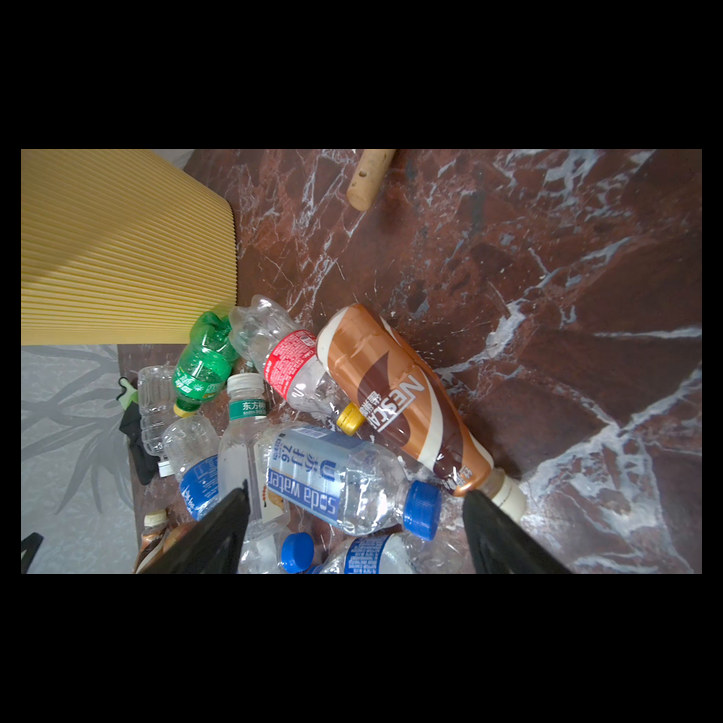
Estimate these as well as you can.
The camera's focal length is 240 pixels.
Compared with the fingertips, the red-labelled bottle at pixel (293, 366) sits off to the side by 0.05 metres to the left.
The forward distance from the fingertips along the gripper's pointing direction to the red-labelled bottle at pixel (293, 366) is 0.12 metres.
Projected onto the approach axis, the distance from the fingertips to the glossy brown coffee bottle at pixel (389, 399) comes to 0.06 metres.
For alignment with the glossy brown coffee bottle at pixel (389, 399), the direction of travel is right.
